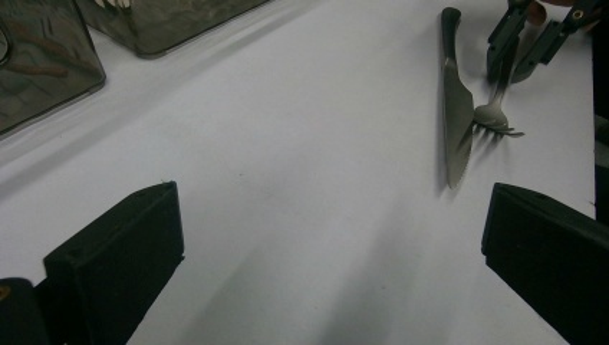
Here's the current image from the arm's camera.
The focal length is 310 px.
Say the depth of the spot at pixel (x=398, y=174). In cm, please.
16.7 cm.
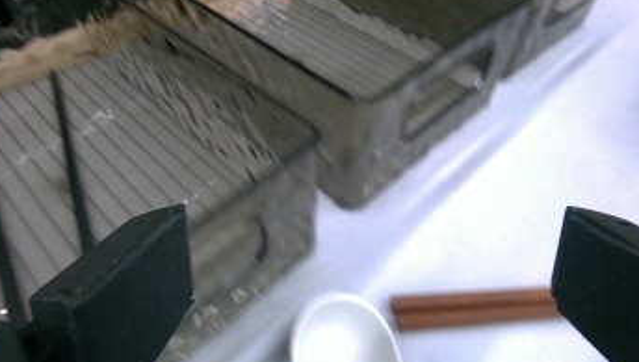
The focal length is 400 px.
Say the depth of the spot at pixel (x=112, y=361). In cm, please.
6.4 cm.
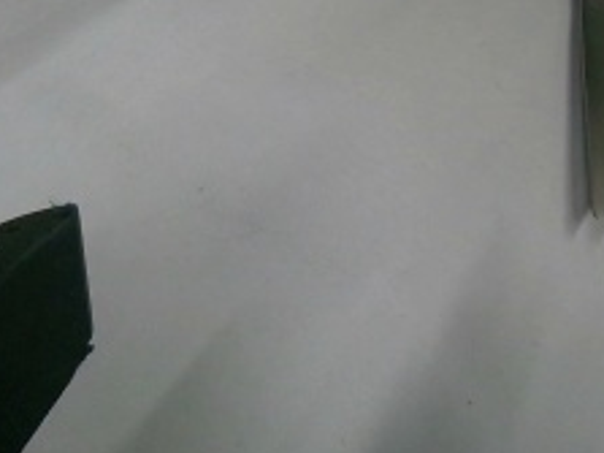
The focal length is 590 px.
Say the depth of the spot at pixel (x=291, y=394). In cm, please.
12.6 cm.
